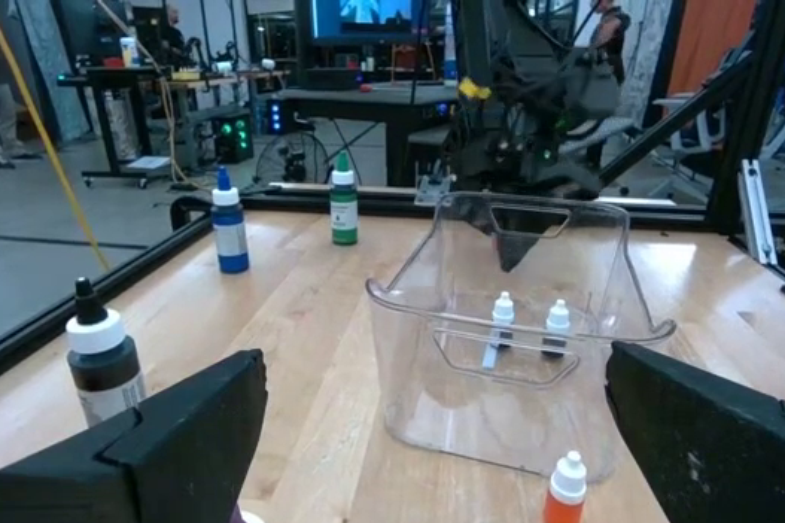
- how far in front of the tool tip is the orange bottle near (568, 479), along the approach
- 8.9 cm along the approach axis.
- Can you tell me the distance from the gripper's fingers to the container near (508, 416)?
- 19.3 cm.
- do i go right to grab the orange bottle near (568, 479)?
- Yes
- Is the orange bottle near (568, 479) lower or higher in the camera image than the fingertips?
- The orange bottle near (568, 479) is lower in the camera image.
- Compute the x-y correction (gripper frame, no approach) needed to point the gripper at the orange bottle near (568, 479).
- Move 7.7 cm to the right and 11.9 cm down.
